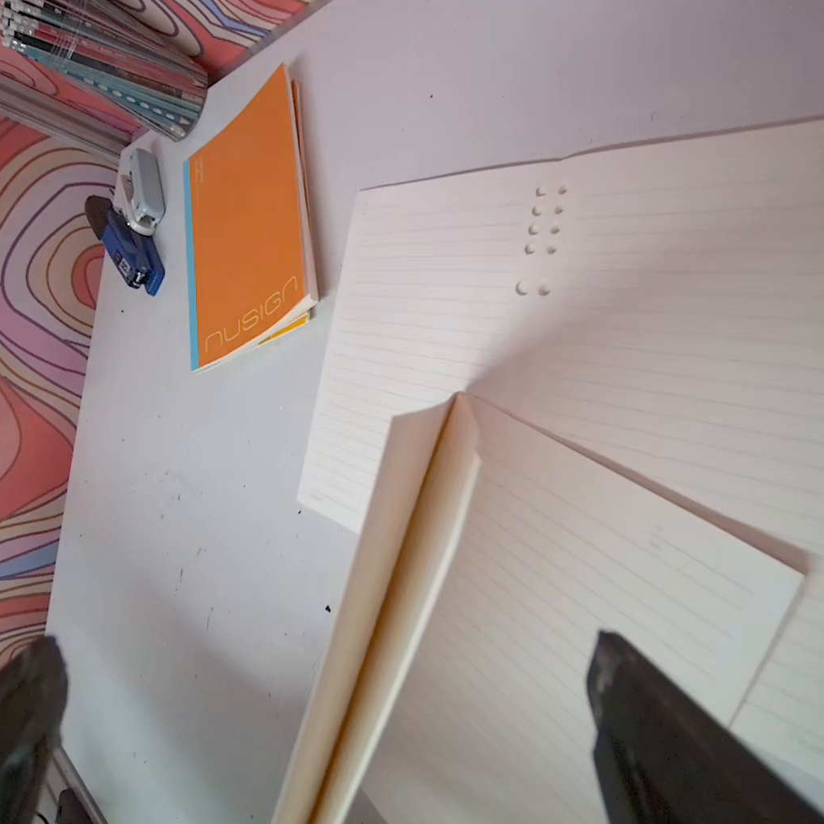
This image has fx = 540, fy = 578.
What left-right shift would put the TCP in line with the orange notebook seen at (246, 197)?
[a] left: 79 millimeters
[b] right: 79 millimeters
a
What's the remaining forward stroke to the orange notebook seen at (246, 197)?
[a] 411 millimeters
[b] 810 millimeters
a
